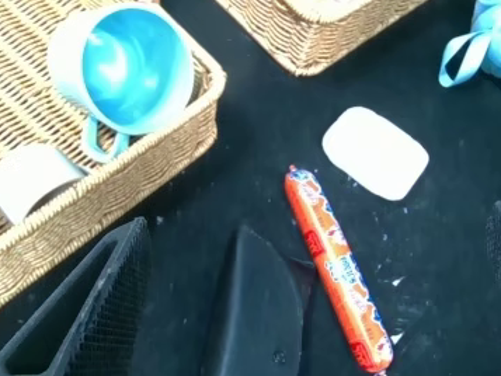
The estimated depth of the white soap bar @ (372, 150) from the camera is 397 mm.
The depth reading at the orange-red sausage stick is 339 mm.
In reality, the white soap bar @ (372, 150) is 88 mm wide.
